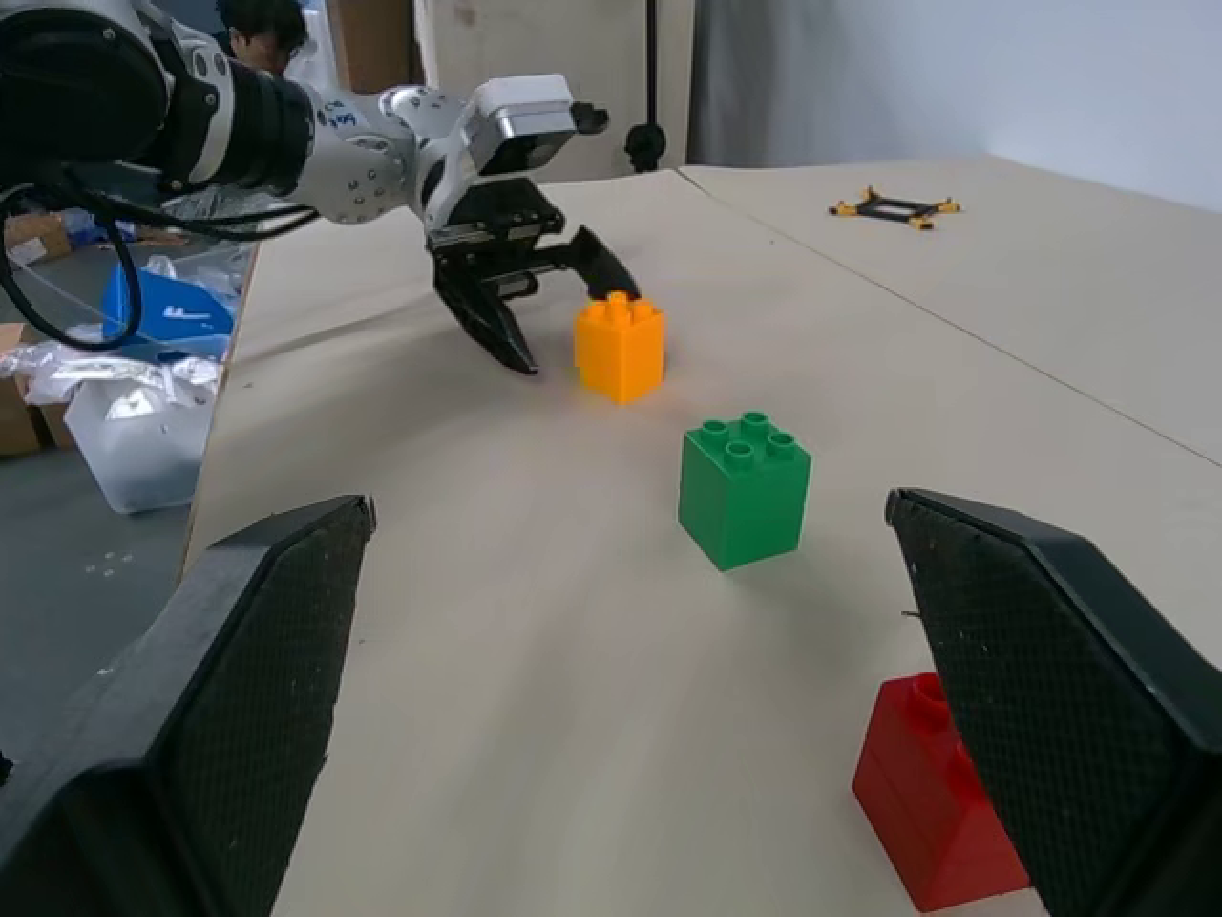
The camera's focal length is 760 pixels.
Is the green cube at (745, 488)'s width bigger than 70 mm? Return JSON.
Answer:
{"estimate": false}
